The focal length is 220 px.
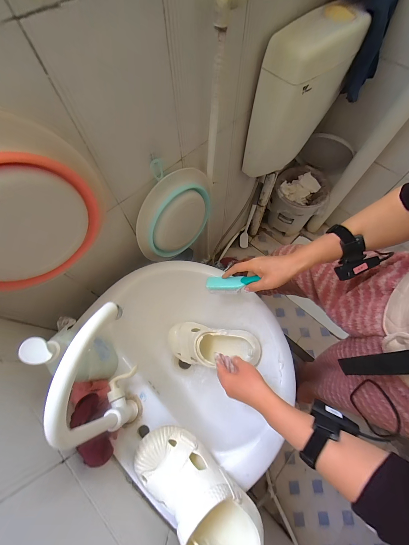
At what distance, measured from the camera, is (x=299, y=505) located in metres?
0.93

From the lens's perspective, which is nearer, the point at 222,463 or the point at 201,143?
the point at 222,463

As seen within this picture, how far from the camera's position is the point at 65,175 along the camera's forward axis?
35.3 cm

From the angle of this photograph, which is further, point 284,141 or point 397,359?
point 284,141

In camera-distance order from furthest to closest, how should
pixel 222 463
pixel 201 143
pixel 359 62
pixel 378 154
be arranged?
pixel 378 154 > pixel 359 62 > pixel 201 143 > pixel 222 463

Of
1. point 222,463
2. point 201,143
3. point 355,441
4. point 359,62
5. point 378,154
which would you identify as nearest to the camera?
point 355,441

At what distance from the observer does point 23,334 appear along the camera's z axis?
58.6 cm

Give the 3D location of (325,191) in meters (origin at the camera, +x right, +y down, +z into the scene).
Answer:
(0.564, -0.376, 1.037)

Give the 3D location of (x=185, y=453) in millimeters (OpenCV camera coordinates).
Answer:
(-34, 322, 395)

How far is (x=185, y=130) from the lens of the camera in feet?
1.76

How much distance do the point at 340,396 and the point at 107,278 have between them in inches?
29.23

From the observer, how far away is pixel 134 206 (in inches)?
21.80

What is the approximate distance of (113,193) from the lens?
0.49m

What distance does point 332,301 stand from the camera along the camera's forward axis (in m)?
0.56

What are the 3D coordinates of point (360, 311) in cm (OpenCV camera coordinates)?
(32.4, 8.2, 46.1)

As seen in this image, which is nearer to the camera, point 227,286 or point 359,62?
point 227,286

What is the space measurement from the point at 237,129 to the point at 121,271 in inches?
21.73

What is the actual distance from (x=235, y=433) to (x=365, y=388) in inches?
11.84

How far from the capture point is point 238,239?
1.28 meters

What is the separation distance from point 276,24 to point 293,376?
0.78 metres

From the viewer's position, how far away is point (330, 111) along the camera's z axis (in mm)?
782

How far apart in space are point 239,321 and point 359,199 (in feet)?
3.02

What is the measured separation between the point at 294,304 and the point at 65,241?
1.02 metres
